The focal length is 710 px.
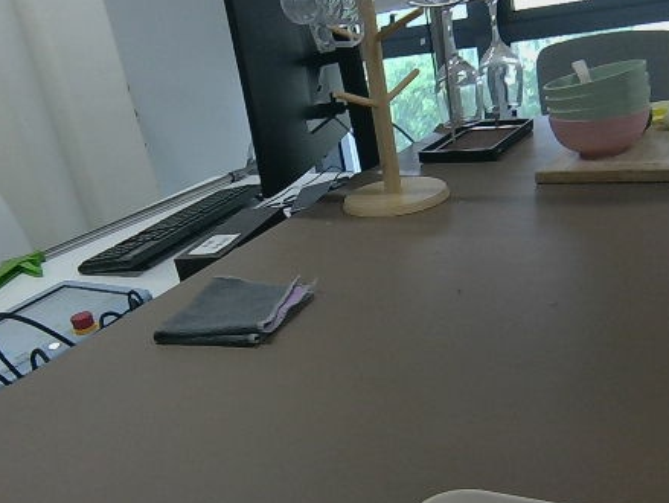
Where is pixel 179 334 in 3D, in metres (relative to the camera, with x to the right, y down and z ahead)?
(-0.147, 0.079, 0.671)

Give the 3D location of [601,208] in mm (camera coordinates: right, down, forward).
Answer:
(306, -50, 809)

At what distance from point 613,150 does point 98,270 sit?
846 millimetres

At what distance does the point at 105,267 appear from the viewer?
122.4cm

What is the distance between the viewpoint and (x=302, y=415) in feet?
1.679

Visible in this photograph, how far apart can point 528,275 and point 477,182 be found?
347mm

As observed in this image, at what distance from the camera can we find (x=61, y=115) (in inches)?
97.07

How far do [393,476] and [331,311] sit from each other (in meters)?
0.263

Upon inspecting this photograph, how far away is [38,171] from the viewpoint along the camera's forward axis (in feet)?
8.244

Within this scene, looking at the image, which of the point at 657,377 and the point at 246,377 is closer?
the point at 657,377

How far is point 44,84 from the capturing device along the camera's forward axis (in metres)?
2.462

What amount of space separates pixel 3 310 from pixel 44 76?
1531 millimetres

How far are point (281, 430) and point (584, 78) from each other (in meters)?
0.715

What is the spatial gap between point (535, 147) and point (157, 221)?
2.568 ft

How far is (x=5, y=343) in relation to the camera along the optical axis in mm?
935

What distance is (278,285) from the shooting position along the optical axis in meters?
0.737

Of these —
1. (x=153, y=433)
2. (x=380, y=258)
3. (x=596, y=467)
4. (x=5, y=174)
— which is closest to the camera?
(x=596, y=467)

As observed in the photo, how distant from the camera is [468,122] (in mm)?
1245

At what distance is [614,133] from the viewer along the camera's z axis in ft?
2.982

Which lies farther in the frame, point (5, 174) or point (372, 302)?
point (5, 174)

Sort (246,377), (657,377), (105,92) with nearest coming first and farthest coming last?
1. (657,377)
2. (246,377)
3. (105,92)

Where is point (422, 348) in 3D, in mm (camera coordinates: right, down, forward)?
(72, 79, 573)

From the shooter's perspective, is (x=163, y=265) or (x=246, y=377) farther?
(x=163, y=265)
